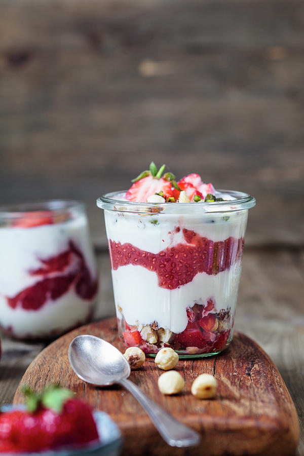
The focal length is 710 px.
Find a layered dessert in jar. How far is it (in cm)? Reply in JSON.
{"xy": [176, 261], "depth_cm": 39.3}
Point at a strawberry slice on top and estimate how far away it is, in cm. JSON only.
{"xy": [151, 185], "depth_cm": 41.6}
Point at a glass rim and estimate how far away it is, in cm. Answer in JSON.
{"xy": [172, 207], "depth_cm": 38.7}
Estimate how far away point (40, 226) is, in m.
0.49
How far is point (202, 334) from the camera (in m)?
0.40
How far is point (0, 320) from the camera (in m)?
0.50
